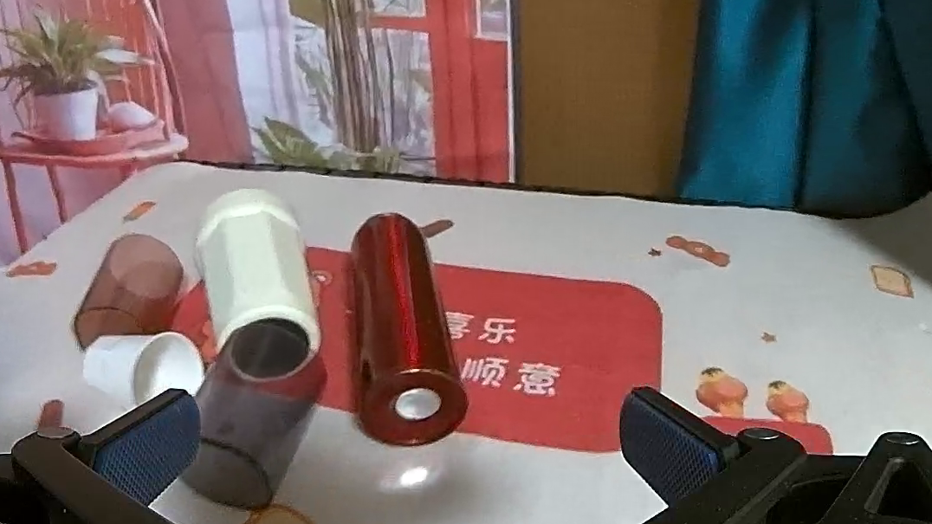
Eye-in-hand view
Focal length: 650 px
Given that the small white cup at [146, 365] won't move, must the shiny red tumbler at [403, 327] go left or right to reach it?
left
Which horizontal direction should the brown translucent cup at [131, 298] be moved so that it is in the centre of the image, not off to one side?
right
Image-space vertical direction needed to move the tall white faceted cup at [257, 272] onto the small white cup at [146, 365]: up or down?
down
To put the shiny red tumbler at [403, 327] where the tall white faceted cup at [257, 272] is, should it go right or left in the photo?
left
